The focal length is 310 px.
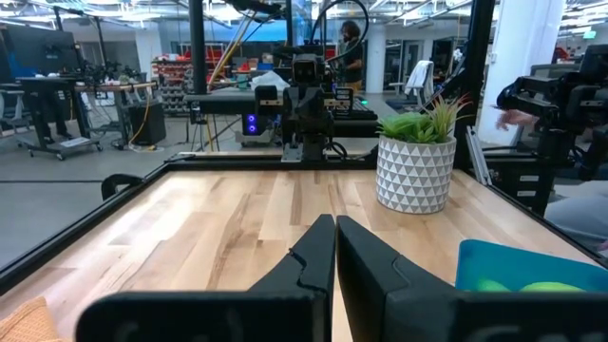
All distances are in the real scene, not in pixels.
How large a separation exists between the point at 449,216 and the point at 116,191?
2.074 ft

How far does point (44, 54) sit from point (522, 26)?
470.9 centimetres

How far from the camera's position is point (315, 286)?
5.9 centimetres

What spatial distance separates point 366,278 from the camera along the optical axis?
2.66 inches

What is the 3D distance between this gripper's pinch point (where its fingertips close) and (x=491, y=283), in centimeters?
29.1

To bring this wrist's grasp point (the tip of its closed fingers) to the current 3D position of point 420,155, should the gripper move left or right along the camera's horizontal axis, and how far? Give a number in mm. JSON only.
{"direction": "right", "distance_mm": 172}

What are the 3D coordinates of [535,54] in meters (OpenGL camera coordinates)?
(1.905, 0.994, -2.533)

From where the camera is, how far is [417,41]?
424.0cm

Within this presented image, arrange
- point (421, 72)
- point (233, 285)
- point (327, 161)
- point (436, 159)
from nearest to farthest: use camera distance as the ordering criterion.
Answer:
point (233, 285) → point (436, 159) → point (327, 161) → point (421, 72)

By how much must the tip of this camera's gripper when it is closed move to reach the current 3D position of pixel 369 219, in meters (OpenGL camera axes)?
(0.092, -0.056, -0.395)

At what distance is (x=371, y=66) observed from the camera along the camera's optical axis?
4230 millimetres

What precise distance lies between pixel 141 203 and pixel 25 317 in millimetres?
286

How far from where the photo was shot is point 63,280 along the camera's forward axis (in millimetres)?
370

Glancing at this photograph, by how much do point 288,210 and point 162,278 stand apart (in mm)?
230

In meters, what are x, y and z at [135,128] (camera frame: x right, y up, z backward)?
(-1.996, 0.527, -3.561)

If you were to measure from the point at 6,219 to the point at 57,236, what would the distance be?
2331 millimetres

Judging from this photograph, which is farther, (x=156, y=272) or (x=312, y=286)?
(x=156, y=272)

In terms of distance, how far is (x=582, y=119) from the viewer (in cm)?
57.0

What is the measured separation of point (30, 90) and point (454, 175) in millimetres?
4162

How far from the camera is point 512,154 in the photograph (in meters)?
0.662

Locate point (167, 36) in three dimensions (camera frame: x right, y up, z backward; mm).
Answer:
(-1969, 1946, -4324)

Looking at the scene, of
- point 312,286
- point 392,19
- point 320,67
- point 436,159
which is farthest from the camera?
point 392,19

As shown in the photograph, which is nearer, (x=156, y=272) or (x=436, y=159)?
(x=156, y=272)

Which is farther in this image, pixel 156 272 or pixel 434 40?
pixel 434 40

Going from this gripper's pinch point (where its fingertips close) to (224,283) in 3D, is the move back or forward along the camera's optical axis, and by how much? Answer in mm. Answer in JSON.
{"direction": "forward", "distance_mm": 255}

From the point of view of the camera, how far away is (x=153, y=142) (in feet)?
12.015

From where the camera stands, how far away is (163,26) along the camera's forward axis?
4273mm
